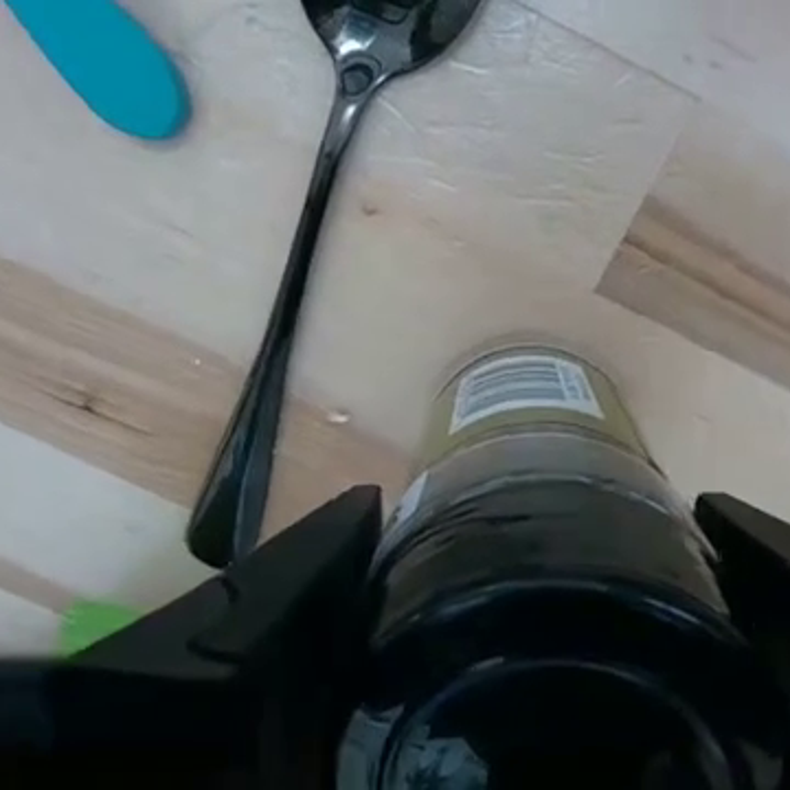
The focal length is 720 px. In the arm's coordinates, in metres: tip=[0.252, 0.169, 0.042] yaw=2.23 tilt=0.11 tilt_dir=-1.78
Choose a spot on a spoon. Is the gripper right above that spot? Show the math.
Spoon: at (382, 36)
Where the gripper would land: (544, 520)
Offset right in the image ≈ -0.033 m
Offset up in the image ≈ 0.078 m
Image right, in the arm's axes = (cos(yaw), sin(yaw)) = (cos(2.23), sin(2.23)) = (-0.612, 0.790)
Image up, in the arm's axes = (-sin(yaw), cos(yaw)) = (-0.790, -0.612)
Move = offset right × image right + offset up × image up = -0.033 × (-0.612, 0.790) + 0.078 × (-0.790, -0.612) = (-0.041, -0.074) m
Goal = tip + move = (0.252, 0.169) + (-0.041, -0.074) = (0.211, 0.095) m
Length of the move = √((-0.041)² + (-0.074)²) = 0.085 m
Lined up (within 0.02 m)? 0.085 ≥ 0.02, so no
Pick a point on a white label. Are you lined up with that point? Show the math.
White label: at (514, 382)
Where the gripper would land: (544, 520)
Offset right in the image ≈ -0.006 m
Offset up in the image ≈ 0.017 m
Image right, in the arm's axes = (cos(yaw), sin(yaw)) = (cos(2.23), sin(2.23)) = (-0.612, 0.790)
Image up, in the arm's axes = (-sin(yaw), cos(yaw)) = (-0.790, -0.612)
Move = offset right × image right + offset up × image up = -0.006 × (-0.612, 0.790) + 0.017 × (-0.790, -0.612) = (-0.010, -0.015) m
Goal = tip + move = (0.252, 0.169) + (-0.010, -0.015) = (0.242, 0.154) m
Length of the move = √((-0.010)² + (-0.015)²) = 0.018 m
Lined up (within 0.02 m)? 0.018 < 0.02, so yes
